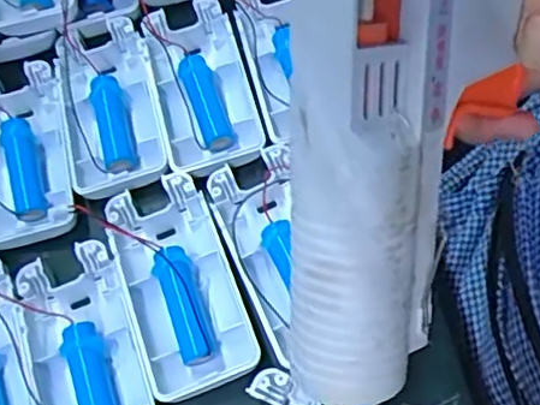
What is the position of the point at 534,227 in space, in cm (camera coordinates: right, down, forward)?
(12.5, 1.2, 31.9)

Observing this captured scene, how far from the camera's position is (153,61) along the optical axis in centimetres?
33.5

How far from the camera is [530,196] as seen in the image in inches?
12.97

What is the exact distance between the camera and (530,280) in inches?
12.17

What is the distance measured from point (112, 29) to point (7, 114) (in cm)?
6.7

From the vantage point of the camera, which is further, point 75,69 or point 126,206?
point 75,69

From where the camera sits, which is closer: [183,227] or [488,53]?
[488,53]

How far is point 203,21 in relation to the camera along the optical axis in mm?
342

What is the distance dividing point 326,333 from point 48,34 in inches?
8.81

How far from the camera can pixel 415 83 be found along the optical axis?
0.196 m

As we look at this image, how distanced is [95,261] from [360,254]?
13.7 centimetres

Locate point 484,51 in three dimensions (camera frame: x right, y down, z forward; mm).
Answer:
(68, -48, 215)

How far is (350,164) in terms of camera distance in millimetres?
189

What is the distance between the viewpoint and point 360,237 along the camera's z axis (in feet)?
0.647

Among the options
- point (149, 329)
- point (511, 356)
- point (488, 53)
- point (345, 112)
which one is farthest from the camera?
point (511, 356)

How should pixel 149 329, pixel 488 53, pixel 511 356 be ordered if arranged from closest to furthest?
pixel 488 53 < pixel 149 329 < pixel 511 356

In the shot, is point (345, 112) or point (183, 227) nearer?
point (345, 112)

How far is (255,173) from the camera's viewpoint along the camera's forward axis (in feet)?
1.030

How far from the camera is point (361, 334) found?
0.680 feet

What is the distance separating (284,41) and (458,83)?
128mm

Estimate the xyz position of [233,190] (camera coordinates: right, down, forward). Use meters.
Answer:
(-0.016, -0.005, 0.299)

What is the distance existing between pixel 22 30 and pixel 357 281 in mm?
229

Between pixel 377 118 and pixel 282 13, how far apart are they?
165mm
